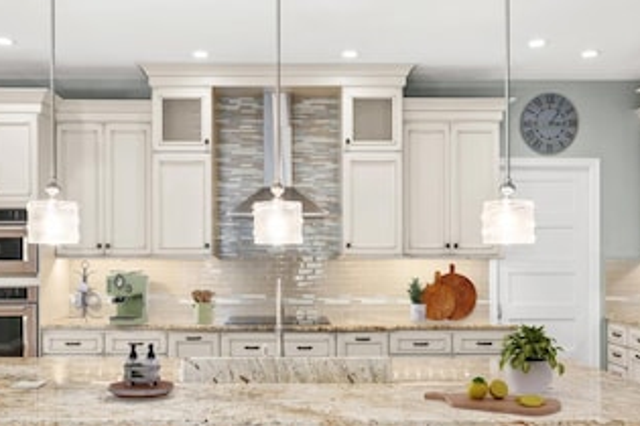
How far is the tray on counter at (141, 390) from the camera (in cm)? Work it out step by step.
Opposite edges: (108, 390), (173, 388)
Actual span ≈ 25.4 cm
Span in pixels = √((173 - 108)² + (390 - 388)²) = 65 px
Focal length ≈ 740 px
Distance = focal length × actual span / span in pixels = 740 × 25.4 / 65 = 289.2 cm
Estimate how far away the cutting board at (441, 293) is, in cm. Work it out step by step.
Opposite edges: (438, 272), (438, 320)
Actual span ≈ 36.4 cm
Span in pixels = 320 - 272 = 48 px
Distance = focal length × actual span / span in pixels = 740 × 36.4 / 48 = 561.2 cm
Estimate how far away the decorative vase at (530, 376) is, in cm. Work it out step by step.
Opposite edges: (504, 375), (557, 374)
Actual span ≈ 20.4 cm
Span in pixels = √((557 - 504)² + (375 - 374)²) = 53 px
Distance = focal length × actual span / span in pixels = 740 × 20.4 / 53 = 284.8 cm
